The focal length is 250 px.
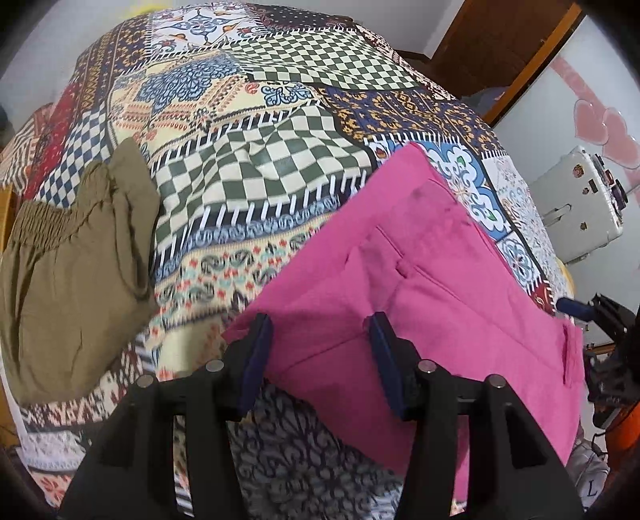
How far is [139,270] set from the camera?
110 mm

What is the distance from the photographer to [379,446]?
95 millimetres

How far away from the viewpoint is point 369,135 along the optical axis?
0.20 m

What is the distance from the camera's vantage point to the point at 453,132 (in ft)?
0.85

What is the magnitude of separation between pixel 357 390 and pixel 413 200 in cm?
13.1

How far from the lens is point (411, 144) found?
0.20 meters

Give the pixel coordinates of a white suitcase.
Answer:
(580, 204)

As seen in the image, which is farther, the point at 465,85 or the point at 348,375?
the point at 465,85

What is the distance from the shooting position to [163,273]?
0.13m

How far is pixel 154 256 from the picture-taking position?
0.13 meters

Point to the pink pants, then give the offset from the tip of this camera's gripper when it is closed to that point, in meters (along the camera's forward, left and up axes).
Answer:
(420, 280), offset (0.010, -0.060, 0.021)

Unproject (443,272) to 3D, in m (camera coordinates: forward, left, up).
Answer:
(0.145, -0.079, -0.009)

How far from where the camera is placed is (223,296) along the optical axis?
123 millimetres

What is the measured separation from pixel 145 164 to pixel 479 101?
1.81 metres

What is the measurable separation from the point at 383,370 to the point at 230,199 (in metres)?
0.13

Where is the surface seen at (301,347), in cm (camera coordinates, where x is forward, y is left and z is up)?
(11.9, 1.0, -4.5)

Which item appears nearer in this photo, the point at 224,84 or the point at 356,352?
the point at 356,352

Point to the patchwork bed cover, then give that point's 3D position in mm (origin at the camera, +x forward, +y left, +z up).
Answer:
(260, 180), at (158, 41, 53)

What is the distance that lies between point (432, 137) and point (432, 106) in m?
0.11

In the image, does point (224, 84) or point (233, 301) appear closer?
point (233, 301)
